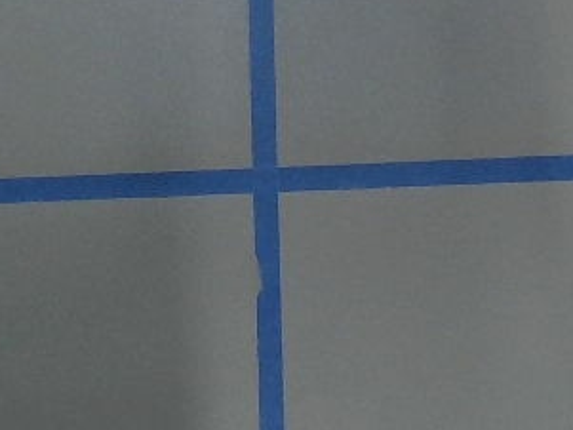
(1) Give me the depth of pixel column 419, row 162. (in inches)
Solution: 13.8
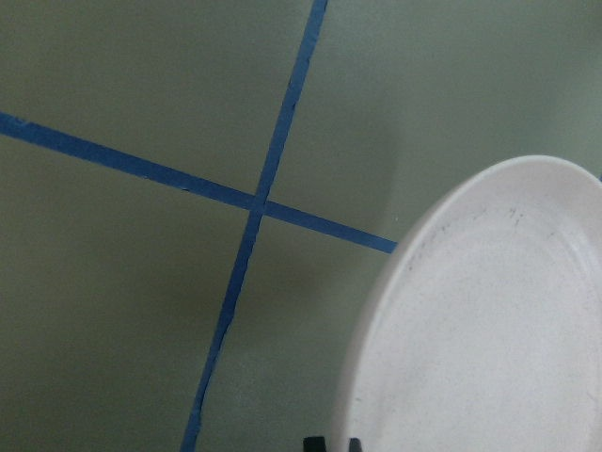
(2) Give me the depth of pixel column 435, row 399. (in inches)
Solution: 7.9
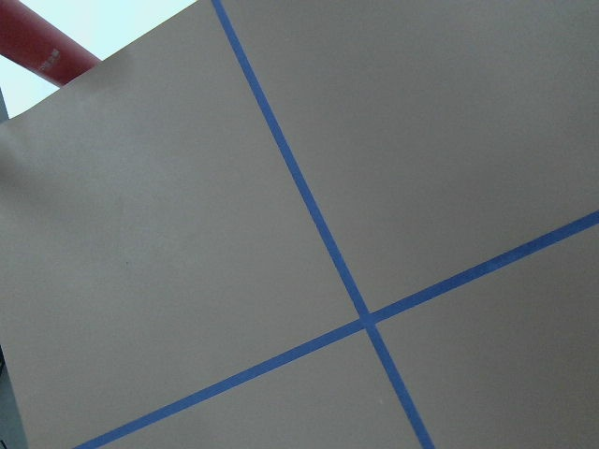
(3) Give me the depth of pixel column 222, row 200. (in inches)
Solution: 17.8
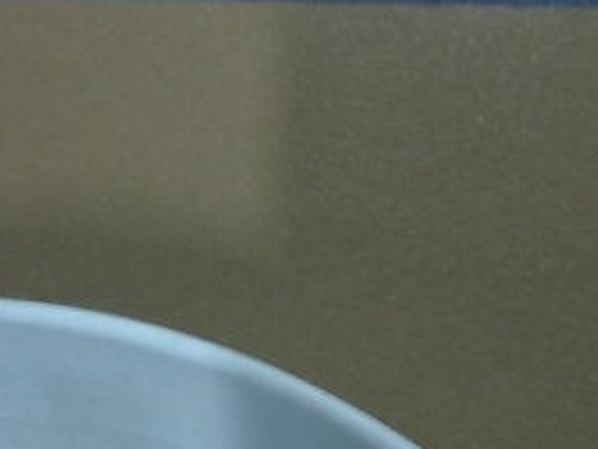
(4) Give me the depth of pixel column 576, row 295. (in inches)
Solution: 6.0
